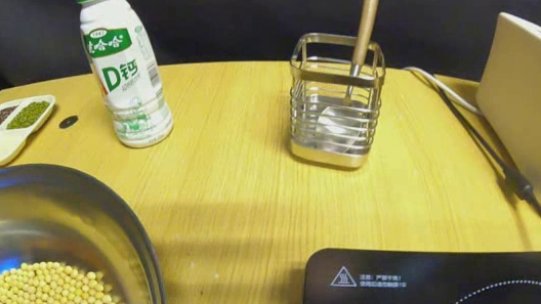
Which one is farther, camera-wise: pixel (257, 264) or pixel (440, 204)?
Pixel (440, 204), I'd say.

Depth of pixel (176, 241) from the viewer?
The camera is 239 millimetres from pixel (176, 241).

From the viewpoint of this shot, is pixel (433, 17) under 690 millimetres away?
yes

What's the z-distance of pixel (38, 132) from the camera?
That's 380 millimetres.

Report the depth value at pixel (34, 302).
Estimated at 156 millimetres.

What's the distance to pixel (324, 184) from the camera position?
Somewhere near 287 millimetres.

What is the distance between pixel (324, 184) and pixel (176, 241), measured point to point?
They're about 137 millimetres apart.

